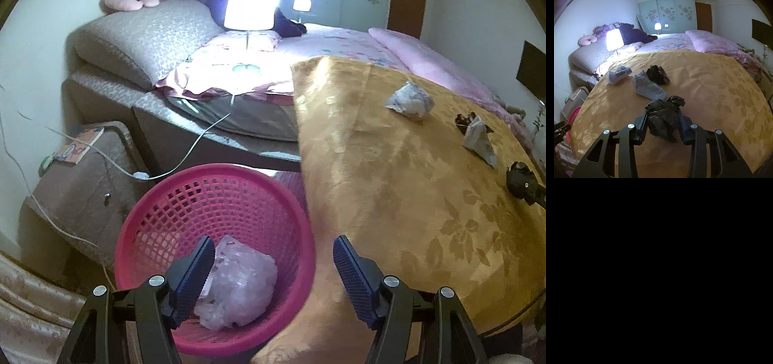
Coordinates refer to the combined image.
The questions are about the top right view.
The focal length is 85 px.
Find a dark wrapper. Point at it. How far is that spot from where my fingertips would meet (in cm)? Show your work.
Where the fingertips would meet: pixel (663, 113), depth ≈ 12.9 cm
Dark wrapper: pixel (656, 75), depth ≈ 18.6 cm
Ahead = object depth - fingertip depth = 18.6 - 12.9 = 5.7 cm
Right of the fingertips ≈ -1.4 cm
Down from the fingertips ≈ -6.9 cm
Total distance = √(ahead² + right² + down²) = √(5.7² + (-1.4)² + (-6.9)²) = 9.1 cm
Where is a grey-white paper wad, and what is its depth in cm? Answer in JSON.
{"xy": [647, 87], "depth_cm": 16.8}
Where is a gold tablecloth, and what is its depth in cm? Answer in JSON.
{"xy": [704, 89], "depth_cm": 17.4}
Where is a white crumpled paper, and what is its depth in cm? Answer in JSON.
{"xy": [619, 76], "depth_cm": 21.2}
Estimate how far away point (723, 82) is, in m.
0.182
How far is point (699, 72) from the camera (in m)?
0.219
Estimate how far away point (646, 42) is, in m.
1.249
